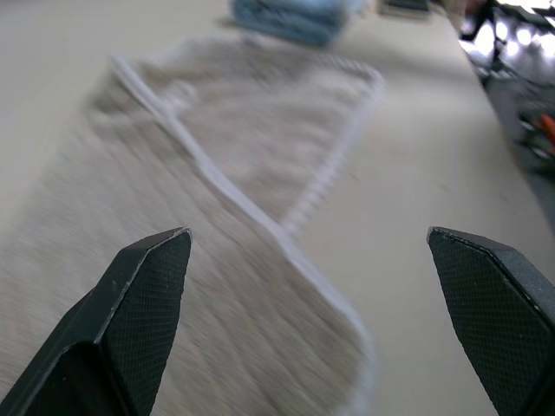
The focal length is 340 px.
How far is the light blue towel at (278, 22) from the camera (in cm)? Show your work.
Physical span ~ 13.4 cm
Edges: (238, 22), (345, 22)
Span in pixels = 345 - 238 = 107 px
Distance = focal length * physical span / span in pixels = 340 * 13.4 / 107 = 42.6 cm
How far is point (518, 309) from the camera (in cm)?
6.3
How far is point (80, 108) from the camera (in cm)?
25.2
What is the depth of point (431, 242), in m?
0.103
